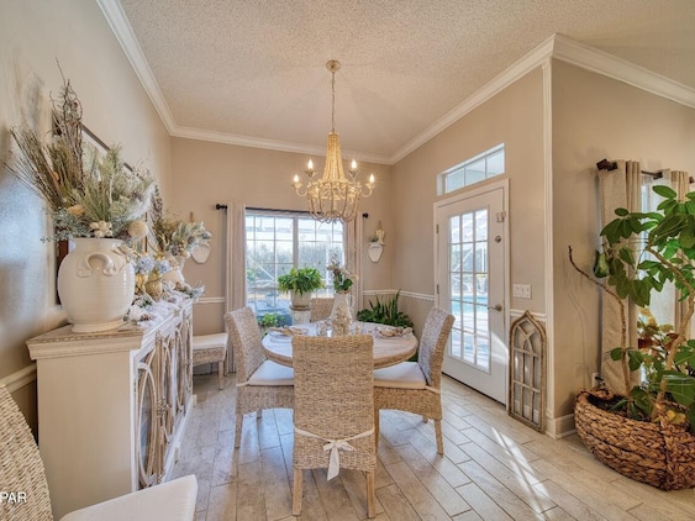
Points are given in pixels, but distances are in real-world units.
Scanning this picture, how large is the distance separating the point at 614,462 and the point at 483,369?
3.69 feet

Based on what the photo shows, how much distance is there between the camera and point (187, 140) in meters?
3.56

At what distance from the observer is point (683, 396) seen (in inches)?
69.3

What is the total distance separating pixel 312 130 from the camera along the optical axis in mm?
3608

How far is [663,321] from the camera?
2.79 m

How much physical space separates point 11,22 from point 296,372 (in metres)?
1.86

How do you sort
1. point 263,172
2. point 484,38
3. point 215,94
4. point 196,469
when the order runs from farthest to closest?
point 263,172
point 215,94
point 484,38
point 196,469

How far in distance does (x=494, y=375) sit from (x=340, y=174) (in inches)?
94.8

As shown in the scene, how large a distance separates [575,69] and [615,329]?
2.12 metres

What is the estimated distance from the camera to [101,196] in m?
1.08

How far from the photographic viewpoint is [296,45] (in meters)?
2.20

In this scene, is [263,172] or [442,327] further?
[263,172]

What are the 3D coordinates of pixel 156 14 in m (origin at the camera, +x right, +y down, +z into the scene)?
(-1.30, -1.67, 1.89)

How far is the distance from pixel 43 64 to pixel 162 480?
219cm

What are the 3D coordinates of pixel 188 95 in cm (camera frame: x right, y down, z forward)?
(-162, -166, 283)

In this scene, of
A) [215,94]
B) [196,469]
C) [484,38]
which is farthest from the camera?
[215,94]

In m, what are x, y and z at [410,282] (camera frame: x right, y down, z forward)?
(0.90, 0.31, 4.22)

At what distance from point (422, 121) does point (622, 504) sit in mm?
3595

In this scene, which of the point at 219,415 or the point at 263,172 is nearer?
the point at 219,415

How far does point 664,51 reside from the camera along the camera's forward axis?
96.0 inches

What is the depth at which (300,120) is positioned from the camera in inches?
132

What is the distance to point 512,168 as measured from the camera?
267cm

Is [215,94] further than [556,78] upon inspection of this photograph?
Yes
